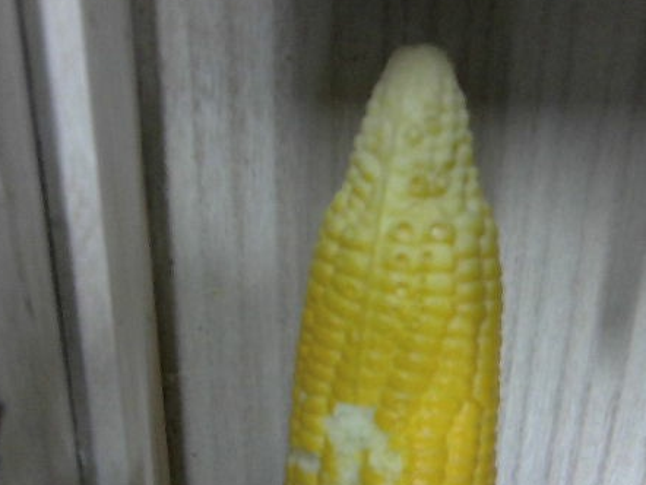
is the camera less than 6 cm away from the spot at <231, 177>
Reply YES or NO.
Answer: NO
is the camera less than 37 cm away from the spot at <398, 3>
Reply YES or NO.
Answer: YES
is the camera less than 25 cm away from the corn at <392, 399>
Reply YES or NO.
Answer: YES
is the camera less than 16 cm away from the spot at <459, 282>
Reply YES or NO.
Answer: YES
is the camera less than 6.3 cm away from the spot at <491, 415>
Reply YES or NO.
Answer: NO
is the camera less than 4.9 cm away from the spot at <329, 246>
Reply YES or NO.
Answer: NO
